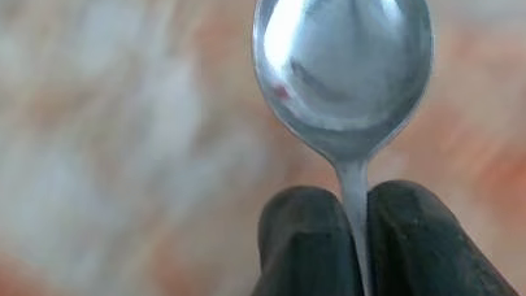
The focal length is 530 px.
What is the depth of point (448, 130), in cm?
19.4
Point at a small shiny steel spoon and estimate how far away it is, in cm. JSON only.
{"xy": [343, 35], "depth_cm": 11.4}
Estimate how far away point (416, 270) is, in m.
0.067
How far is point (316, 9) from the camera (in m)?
0.115
